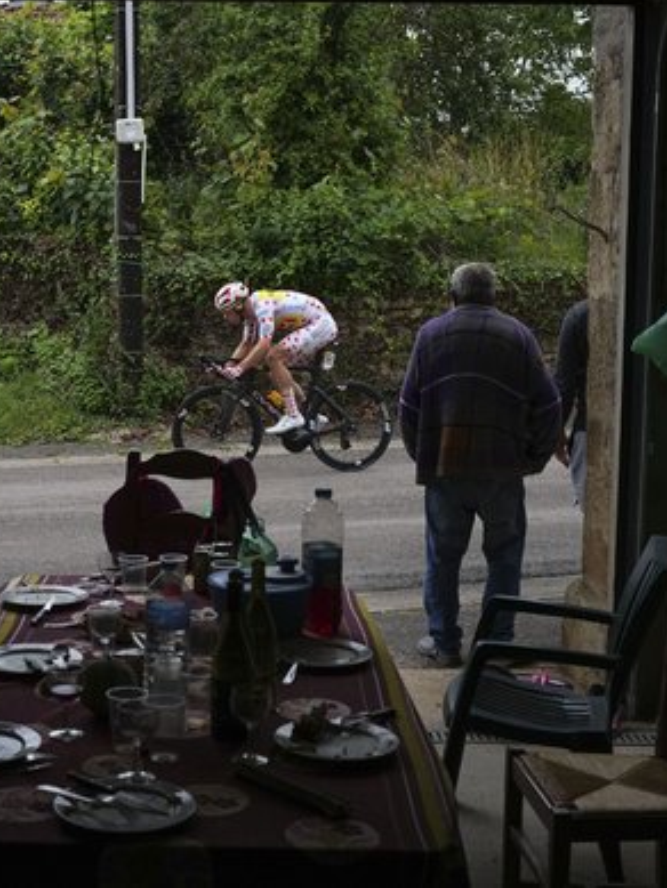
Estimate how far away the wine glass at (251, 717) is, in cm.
266.0
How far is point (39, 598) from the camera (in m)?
3.680
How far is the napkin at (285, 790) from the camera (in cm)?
235.2
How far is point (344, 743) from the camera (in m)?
2.570
